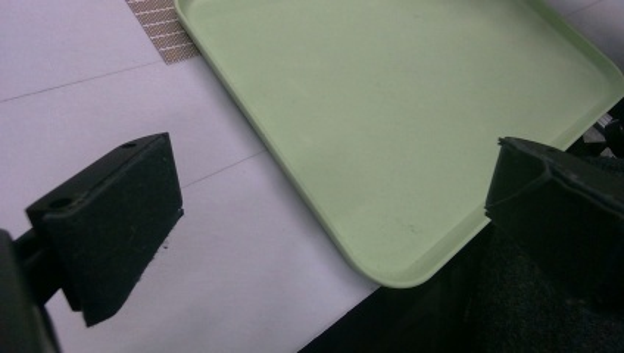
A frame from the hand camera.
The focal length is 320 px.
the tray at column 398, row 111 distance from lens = 24.5 cm
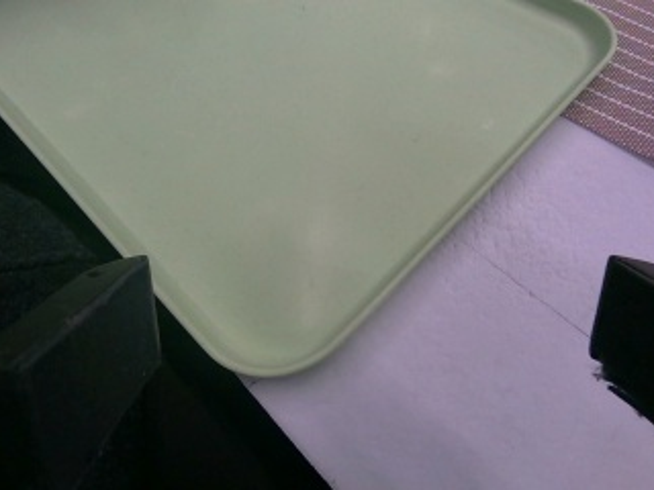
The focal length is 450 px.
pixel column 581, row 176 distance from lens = 20.7 cm
